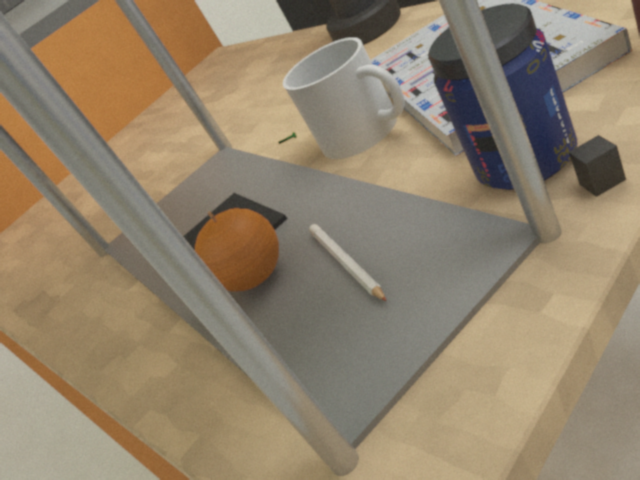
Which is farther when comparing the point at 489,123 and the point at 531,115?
the point at 531,115

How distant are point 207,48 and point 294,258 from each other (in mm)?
795

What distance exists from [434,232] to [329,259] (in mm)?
86

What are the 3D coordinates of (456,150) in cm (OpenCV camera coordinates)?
(11.2, -7.4, 51.8)

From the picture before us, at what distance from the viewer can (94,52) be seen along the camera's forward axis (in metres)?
1.049

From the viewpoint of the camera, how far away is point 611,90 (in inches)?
19.00

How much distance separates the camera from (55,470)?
1.509m

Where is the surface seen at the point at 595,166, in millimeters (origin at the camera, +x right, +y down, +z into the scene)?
(172, -46, 393)

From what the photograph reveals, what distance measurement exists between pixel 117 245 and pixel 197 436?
34.9cm

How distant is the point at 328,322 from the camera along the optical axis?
432 mm

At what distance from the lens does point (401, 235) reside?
0.466m

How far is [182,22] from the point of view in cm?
114.7

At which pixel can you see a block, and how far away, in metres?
(598,165), 0.393 metres

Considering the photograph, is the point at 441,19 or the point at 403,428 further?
the point at 441,19

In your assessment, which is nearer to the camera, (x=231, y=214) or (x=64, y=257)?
(x=231, y=214)

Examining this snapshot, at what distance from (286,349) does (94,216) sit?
0.499m

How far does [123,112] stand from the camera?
1.093 meters

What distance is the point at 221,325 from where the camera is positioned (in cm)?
27.4

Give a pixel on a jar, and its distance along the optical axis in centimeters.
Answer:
[526,88], 39.7 centimeters
